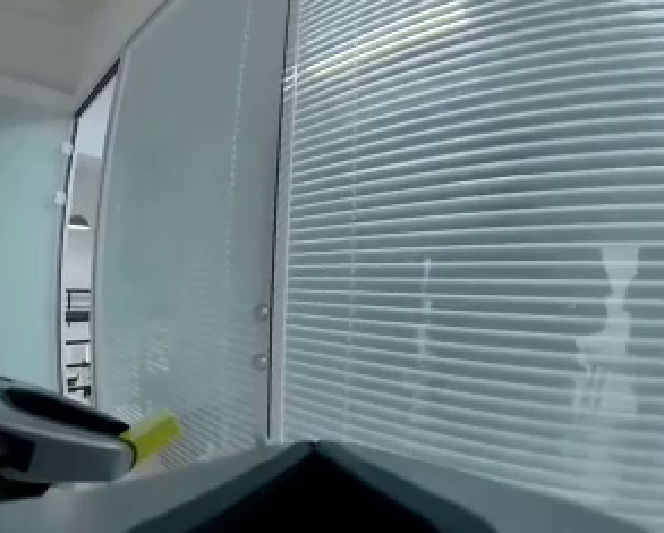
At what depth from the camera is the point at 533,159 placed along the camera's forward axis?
0.415 meters

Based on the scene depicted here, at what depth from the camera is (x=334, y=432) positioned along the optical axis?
1.877 feet

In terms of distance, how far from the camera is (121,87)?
1.363m

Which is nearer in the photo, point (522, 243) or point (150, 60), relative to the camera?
point (522, 243)

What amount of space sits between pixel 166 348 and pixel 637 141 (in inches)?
43.77

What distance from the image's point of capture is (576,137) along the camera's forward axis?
0.382 meters

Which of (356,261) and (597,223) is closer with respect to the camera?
(597,223)

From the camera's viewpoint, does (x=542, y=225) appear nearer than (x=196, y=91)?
Yes

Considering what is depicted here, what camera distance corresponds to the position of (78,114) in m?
1.891

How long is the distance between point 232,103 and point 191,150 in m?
0.194

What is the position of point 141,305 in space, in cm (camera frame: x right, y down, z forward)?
(-61.8, 12.3, 102.6)

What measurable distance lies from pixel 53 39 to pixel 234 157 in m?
2.401

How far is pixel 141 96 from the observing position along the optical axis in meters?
1.187

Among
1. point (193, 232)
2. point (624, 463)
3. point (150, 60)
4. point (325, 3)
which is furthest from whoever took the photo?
point (150, 60)

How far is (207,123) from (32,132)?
188.7 centimetres

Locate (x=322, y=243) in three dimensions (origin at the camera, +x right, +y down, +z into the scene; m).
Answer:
(-0.017, -0.041, 0.616)

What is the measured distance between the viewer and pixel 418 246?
0.510 m

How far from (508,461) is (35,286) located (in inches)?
99.96

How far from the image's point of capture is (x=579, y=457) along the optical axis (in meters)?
0.353

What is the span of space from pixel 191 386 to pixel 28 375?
1.825 m

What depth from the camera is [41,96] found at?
1.752 m

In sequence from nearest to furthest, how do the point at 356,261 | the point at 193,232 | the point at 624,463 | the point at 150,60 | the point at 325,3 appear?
the point at 624,463
the point at 356,261
the point at 325,3
the point at 193,232
the point at 150,60

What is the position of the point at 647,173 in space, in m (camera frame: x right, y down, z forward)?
(0.390, -0.118, 0.328)
